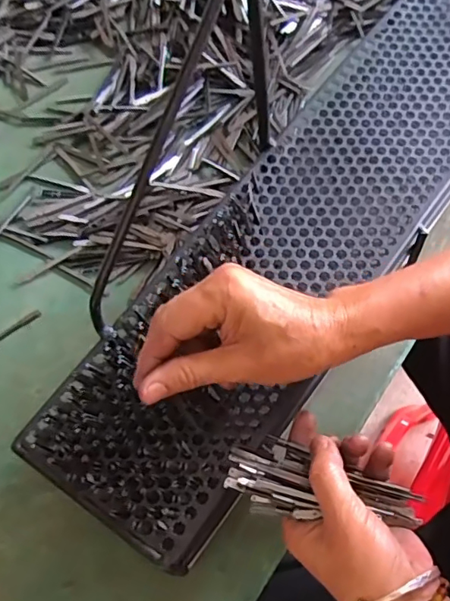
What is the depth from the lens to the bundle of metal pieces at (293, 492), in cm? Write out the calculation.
Opposite edges: (229, 454), (418, 527)
True size parallel to the image plane ≈ 12.7 cm
Apparent size = √((418 − 229)² + (527 − 454)²) = 203 px
Focal length ≈ 530 px
Depth = focal length × true size ÷ apparent size = 530 × 12.7 ÷ 203 = 33.2 cm
